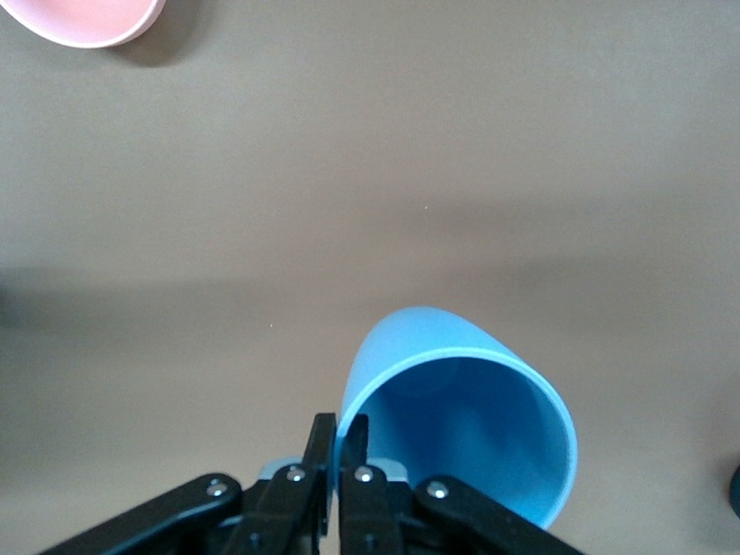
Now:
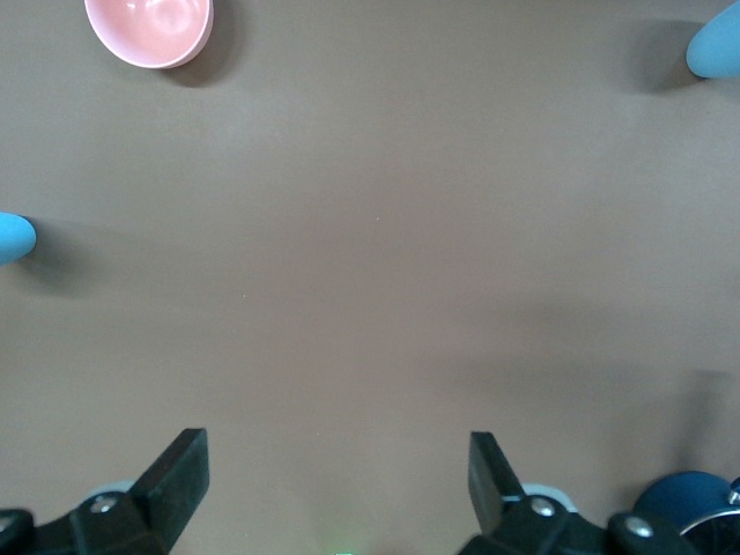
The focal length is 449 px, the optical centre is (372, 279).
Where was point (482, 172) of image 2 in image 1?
[551, 128]
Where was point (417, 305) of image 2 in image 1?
[484, 301]
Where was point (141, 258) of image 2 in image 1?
[133, 299]
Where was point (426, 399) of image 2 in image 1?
hidden
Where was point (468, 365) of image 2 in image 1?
[548, 359]
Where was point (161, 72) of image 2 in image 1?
[107, 51]
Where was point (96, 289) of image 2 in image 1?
[84, 345]
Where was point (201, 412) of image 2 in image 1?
[242, 460]
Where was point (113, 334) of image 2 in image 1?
[118, 393]
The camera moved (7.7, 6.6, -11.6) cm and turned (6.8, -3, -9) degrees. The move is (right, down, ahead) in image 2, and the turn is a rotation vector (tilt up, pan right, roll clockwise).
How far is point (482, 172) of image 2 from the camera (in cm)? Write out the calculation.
Match in image 1: (551, 128)
Lens distortion: small
With the camera's turn undone = (551, 128) rotated by (-6.8, 3, 9) degrees = (591, 213)
Shift in x = 591 - 482 = 109 px
Pixels from centre = 591 - 372 = 219 px
Depth = (focal length * move right - pixels from centre * move ahead) / shift = (449 * 7.7 - 219 * (-11.6)) / 109 = (3457.3 - (-2540.4)) / 109 = 5997.7 / 109 = 55.0 cm
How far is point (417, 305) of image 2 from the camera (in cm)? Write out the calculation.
Match in image 1: (484, 301)
Lens distortion: small
With the camera's turn undone = (484, 301) rotated by (-6.8, 3, 9) degrees = (502, 375)
Shift in x = 502 - 417 = 85 px
Pixels from centre = 502 - 372 = 130 px
Depth = (focal length * move right - pixels from centre * move ahead) / shift = (449 * 7.7 - 130 * (-11.6)) / 85 = (3457.3 - (-1508)) / 85 = 4965.3 / 85 = 58.4 cm
